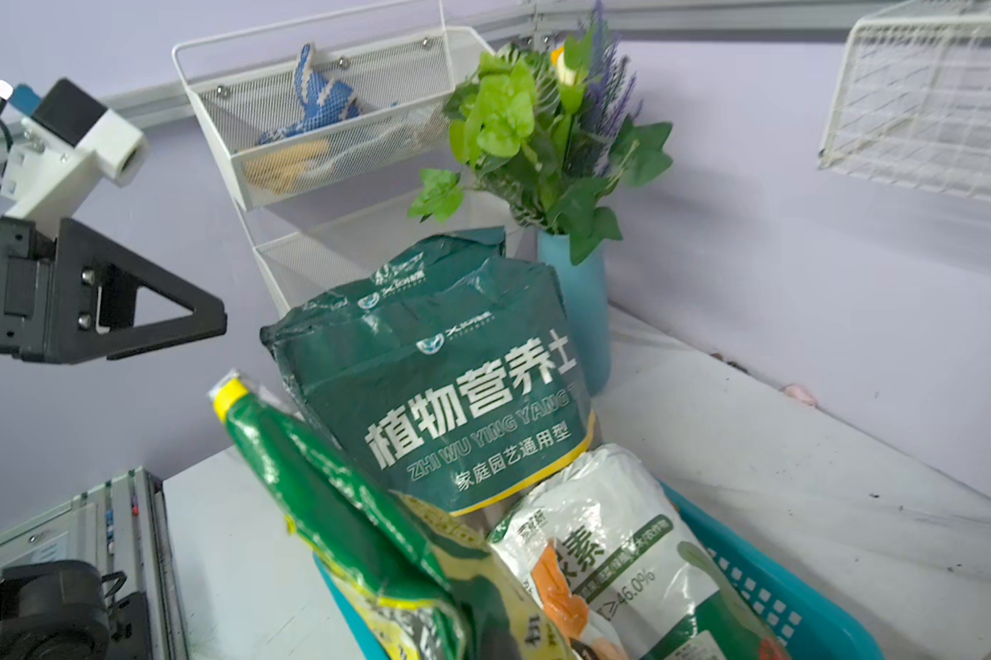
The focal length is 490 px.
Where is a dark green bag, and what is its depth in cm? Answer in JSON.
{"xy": [426, 358], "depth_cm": 32.7}
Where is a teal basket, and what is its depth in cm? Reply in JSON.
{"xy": [835, 653], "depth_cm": 31.7}
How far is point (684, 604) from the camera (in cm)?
28.3
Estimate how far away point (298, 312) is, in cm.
42.9
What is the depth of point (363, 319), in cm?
32.6
